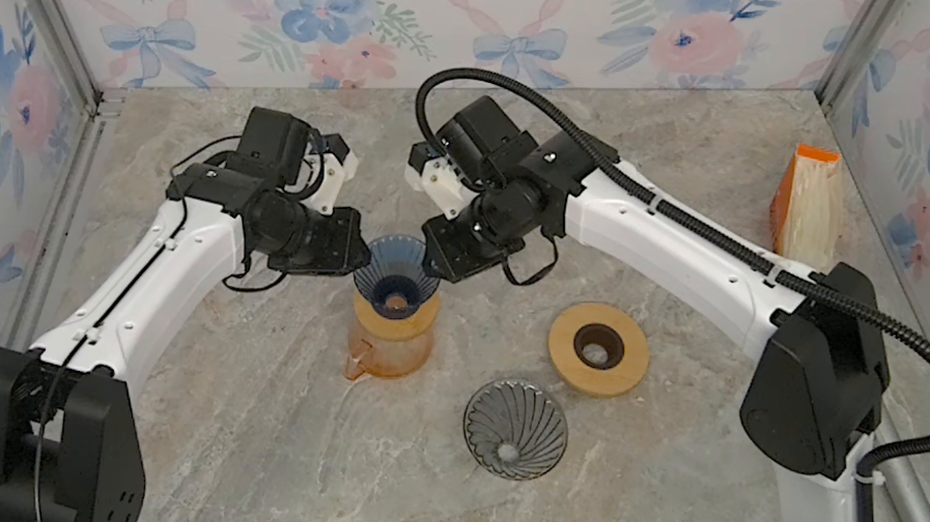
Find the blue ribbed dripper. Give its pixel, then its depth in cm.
(395, 284), 89.8 cm
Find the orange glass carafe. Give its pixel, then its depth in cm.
(382, 349), 93.8 cm
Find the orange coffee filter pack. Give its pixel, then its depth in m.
(807, 196), 0.980 m
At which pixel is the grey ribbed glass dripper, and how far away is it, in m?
(514, 429), 0.857 m
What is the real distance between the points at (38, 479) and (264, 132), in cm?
33.4
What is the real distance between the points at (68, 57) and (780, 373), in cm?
105.7
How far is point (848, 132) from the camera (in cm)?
122.4
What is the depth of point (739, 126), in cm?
119.4
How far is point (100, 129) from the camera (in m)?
1.211
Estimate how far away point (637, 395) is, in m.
0.915
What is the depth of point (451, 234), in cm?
77.1
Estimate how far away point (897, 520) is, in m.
0.828
